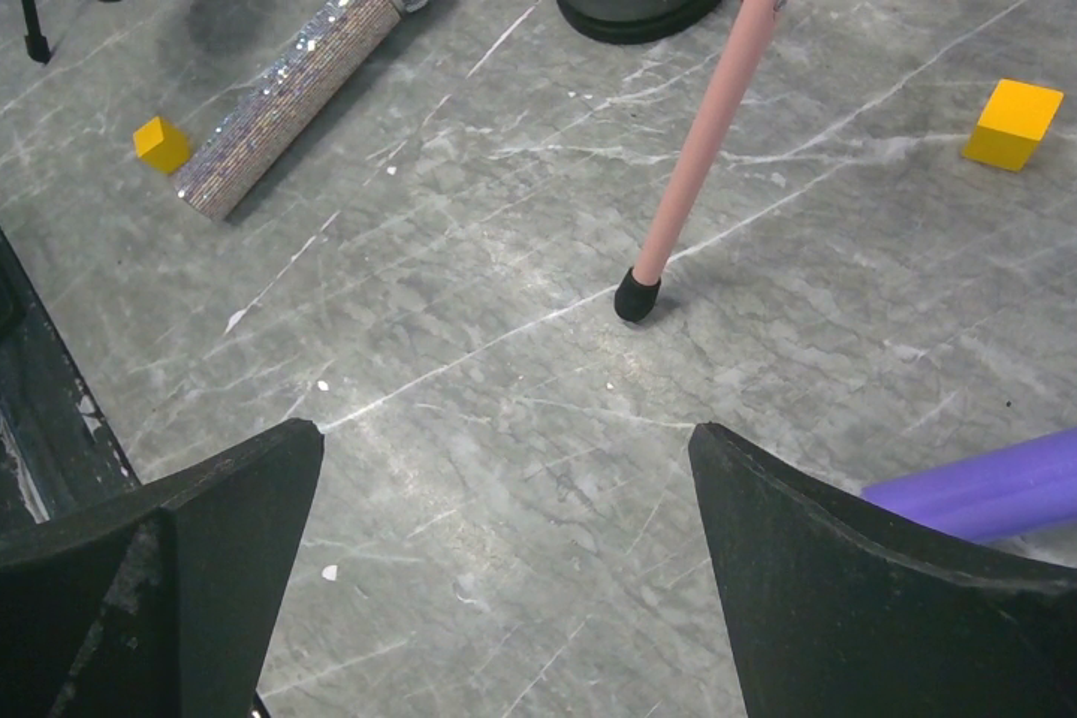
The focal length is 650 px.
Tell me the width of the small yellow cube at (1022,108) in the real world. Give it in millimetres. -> 24 millimetres
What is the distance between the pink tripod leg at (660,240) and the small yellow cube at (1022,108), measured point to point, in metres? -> 0.165 metres
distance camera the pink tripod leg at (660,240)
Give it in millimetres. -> 290 millimetres
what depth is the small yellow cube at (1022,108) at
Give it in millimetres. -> 277 millimetres
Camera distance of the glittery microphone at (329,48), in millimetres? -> 411 millimetres
